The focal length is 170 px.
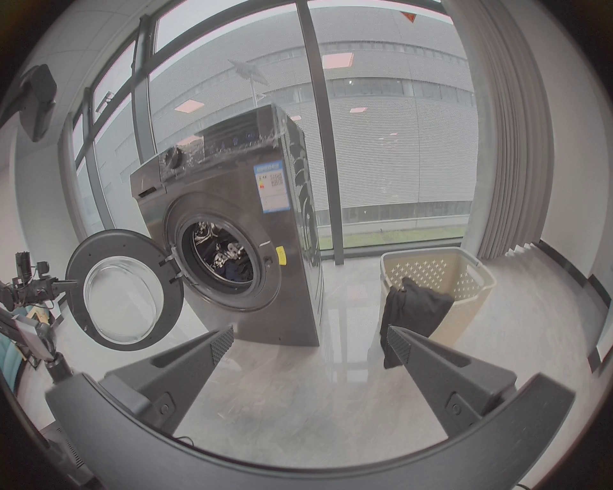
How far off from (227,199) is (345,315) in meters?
0.731

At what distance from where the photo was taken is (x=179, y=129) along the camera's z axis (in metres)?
0.936

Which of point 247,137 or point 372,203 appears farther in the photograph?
point 372,203

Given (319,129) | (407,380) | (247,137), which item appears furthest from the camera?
(319,129)

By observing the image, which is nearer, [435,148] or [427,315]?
[427,315]

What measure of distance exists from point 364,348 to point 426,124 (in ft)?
4.357

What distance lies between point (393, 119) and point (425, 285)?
3.168 ft

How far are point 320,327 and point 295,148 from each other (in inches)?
26.55

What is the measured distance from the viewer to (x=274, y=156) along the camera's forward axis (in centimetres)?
32.2

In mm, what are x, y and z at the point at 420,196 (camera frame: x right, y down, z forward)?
(807, -343, 1016)

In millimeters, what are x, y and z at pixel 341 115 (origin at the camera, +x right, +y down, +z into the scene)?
(208, -775, 834)

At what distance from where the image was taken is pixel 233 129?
300 mm

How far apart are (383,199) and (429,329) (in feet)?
3.033

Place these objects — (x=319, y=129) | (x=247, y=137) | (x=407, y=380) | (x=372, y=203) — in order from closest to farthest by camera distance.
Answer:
(x=247, y=137)
(x=407, y=380)
(x=319, y=129)
(x=372, y=203)

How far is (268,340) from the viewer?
661mm

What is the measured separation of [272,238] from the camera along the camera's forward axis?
41.6cm

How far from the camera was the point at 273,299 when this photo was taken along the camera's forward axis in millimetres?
525

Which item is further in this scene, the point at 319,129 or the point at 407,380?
the point at 319,129

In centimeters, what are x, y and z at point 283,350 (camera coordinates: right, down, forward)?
(-10.2, 47.1, 65.7)

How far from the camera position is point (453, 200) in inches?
38.66

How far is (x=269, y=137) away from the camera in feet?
0.969

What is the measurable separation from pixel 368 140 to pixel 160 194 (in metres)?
1.085

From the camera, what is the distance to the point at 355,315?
0.773m
